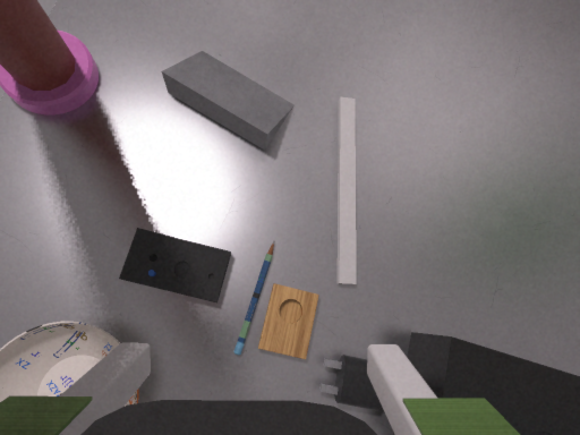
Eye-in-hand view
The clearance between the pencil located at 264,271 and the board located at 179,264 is 3.0 cm.
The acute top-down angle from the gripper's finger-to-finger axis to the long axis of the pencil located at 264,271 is 73 degrees.
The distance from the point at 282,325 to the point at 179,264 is 11.3 cm.
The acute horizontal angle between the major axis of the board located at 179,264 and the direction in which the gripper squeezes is 13 degrees.
